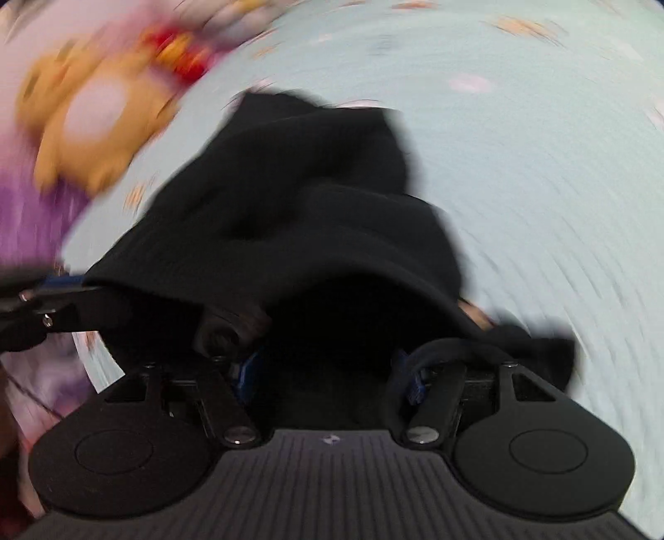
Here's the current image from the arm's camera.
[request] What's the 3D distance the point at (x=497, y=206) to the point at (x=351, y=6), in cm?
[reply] ~107.3 cm
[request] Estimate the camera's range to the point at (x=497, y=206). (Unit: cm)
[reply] ~24.6 cm
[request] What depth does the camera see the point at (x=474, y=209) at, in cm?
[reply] ~25.5 cm
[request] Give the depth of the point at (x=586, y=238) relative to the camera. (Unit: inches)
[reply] ~7.7 in
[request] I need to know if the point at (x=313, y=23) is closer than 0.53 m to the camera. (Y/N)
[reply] N
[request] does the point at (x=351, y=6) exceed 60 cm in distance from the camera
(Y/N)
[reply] Y
